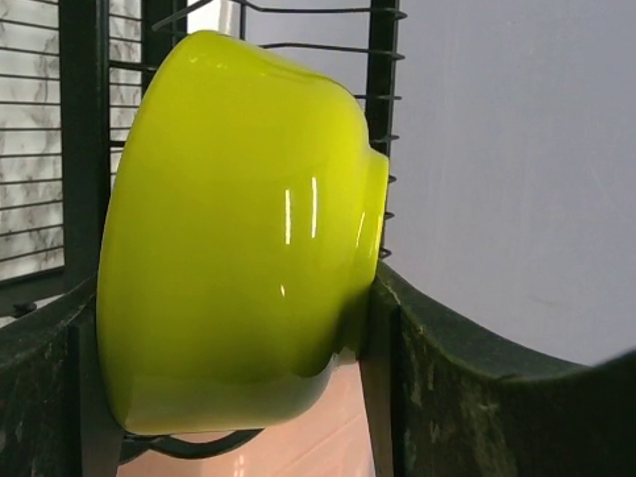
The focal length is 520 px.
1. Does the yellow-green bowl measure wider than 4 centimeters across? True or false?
True.
